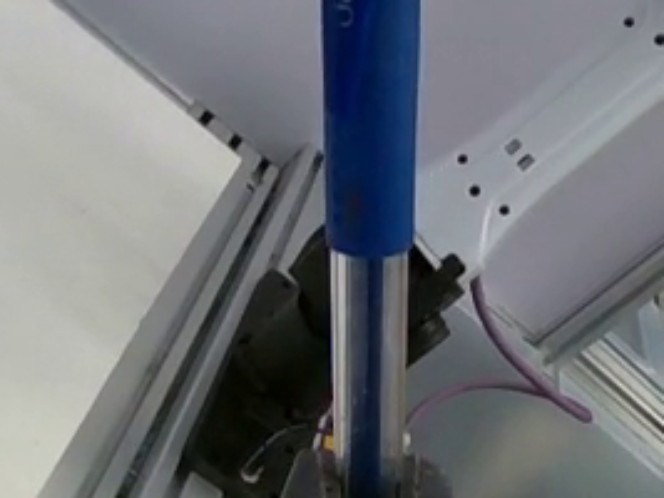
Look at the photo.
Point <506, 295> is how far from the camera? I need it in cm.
I'd estimate 89.4 cm.
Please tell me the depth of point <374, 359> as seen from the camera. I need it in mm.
Depth: 117 mm.
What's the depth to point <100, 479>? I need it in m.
It's roughly 0.478 m from the lens.
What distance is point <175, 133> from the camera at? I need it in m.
Looks like 0.737 m.
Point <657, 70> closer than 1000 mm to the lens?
Yes.
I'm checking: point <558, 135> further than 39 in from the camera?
No.
